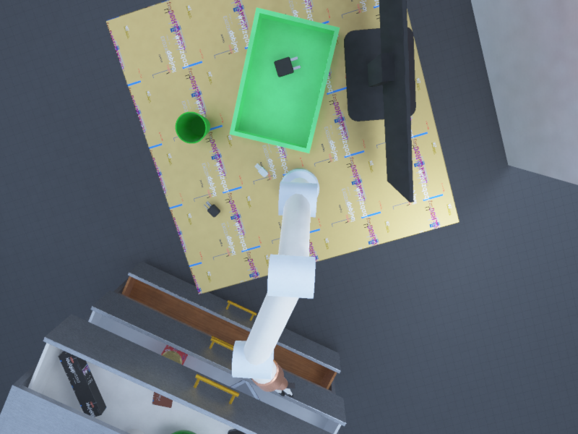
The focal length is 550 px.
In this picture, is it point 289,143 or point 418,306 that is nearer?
point 289,143

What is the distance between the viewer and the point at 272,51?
1.376 m

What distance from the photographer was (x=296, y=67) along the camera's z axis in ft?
4.499

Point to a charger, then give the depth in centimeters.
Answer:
[285, 66], 136.6 centimeters

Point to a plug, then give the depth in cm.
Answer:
(212, 210), 143.3 cm

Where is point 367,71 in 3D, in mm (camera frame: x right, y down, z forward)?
(194, -360, 1369)

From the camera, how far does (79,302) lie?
2194 mm

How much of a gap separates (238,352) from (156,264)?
106.8cm

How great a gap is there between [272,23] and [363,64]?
0.245 m

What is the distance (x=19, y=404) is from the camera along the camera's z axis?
4.365 ft

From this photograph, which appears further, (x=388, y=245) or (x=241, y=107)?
(x=388, y=245)

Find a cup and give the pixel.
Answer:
(192, 127)

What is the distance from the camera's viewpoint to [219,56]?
4.549ft

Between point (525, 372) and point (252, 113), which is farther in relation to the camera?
point (525, 372)

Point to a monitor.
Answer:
(394, 91)

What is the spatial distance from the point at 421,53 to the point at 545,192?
68.4 centimetres

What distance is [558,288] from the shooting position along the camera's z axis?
210.7cm

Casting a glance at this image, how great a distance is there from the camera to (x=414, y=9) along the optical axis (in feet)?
6.351

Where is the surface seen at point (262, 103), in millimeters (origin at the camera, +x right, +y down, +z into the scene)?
(-67, -286, 1401)

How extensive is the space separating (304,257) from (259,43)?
63.0 cm

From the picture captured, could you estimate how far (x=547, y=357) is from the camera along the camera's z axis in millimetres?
2161
